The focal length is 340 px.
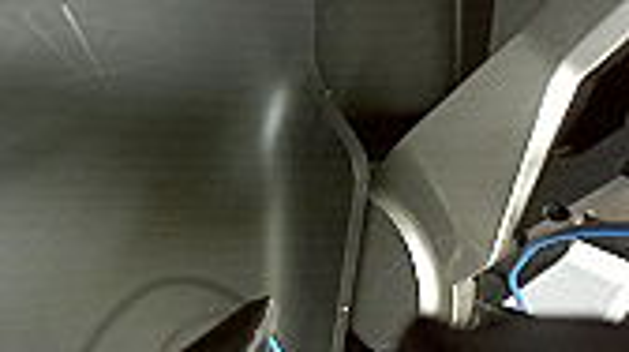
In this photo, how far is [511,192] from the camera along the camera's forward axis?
154 mm

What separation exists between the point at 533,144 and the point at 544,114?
0.043 ft

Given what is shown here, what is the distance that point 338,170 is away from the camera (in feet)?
0.64

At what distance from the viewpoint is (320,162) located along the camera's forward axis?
198mm

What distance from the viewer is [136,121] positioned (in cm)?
15.9

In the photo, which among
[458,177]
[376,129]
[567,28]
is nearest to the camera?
[567,28]

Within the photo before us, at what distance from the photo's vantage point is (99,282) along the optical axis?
16.7 centimetres

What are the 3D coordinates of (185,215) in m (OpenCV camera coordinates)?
(-0.069, 0.016, 0.185)

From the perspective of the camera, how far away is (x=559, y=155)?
0.482 ft

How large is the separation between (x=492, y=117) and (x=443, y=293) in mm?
99

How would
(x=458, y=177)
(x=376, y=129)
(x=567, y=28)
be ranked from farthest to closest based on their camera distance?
(x=376, y=129) > (x=458, y=177) > (x=567, y=28)

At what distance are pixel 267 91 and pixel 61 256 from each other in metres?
0.13

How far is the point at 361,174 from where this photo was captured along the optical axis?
188 mm

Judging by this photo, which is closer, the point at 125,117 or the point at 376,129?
the point at 125,117

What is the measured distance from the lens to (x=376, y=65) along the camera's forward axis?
272 mm

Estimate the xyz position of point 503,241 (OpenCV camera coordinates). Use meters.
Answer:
(0.095, 0.027, 0.163)

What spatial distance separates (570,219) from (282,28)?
17.1 centimetres

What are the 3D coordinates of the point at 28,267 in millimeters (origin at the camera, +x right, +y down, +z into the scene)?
(-127, 37, 150)

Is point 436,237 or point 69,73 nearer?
point 69,73

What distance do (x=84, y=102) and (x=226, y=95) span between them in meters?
0.07

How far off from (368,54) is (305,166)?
123mm

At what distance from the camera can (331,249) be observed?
209mm

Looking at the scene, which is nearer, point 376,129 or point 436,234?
point 436,234
